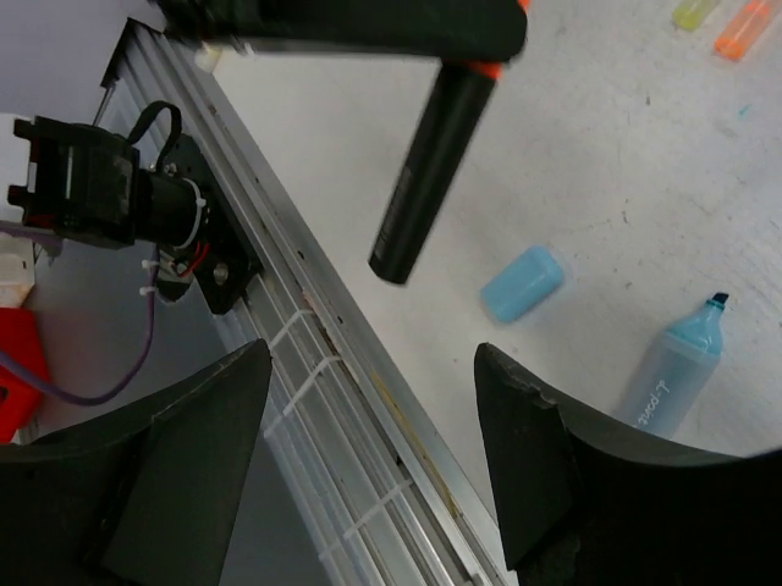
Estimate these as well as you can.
[request] How far does the blue cap at [533, 275] extend at its longest?
[reply] 41 millimetres
[request] Looking at the picture, what's the actual width of the blue cap at [533, 275]?
[reply] 24 millimetres
[request] How much is the distance from the orange marker at [748, 25] to the blue cap at [533, 275]?
[reply] 138 millimetres
[request] Estimate the distance between the camera and the blue cap at [533, 275].
[reply] 239 millimetres
